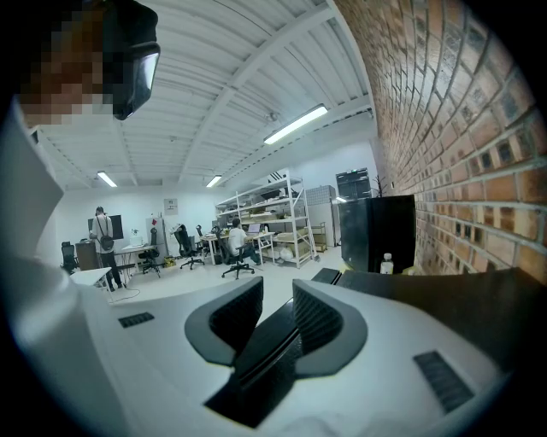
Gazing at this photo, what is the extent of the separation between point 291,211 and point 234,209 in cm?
238.4

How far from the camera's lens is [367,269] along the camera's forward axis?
2.015 feet

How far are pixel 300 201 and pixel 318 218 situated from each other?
3.083 ft

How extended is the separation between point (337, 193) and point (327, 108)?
2.442m

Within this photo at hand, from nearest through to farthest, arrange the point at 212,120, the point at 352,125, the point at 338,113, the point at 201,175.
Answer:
the point at 212,120
the point at 338,113
the point at 352,125
the point at 201,175

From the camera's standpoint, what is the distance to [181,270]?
2810 mm

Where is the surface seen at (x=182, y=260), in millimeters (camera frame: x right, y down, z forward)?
(-2993, 1496, 3536)

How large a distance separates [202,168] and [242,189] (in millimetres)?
1597

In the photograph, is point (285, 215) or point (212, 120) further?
point (285, 215)

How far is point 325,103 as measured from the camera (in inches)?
67.81

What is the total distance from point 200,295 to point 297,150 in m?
3.468

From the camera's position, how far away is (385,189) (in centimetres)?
229.0

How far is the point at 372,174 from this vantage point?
2.953m

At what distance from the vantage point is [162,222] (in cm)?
336.9

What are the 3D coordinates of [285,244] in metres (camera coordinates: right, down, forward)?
(0.242, 0.683, 2.902)

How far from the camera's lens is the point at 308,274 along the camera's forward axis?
7.337 feet

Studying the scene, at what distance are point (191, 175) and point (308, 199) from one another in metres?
4.084

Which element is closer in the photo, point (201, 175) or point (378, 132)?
point (378, 132)

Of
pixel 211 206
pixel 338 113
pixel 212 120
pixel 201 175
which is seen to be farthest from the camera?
pixel 211 206

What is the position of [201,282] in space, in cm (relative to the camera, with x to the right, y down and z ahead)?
(-150.4, 138.4, 226.0)

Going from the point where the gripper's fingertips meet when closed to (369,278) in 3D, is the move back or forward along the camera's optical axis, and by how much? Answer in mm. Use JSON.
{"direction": "forward", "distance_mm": 66}

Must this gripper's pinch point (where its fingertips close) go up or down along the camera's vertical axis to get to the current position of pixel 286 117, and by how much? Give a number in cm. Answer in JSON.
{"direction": "up", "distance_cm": 190.8}

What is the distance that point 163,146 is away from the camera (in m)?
2.146

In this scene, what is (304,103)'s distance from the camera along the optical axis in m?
1.745

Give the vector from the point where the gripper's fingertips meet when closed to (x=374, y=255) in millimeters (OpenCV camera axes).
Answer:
(566, 175, 487)

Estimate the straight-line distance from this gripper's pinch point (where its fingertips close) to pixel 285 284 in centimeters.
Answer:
222.4

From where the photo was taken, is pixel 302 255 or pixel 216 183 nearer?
pixel 302 255
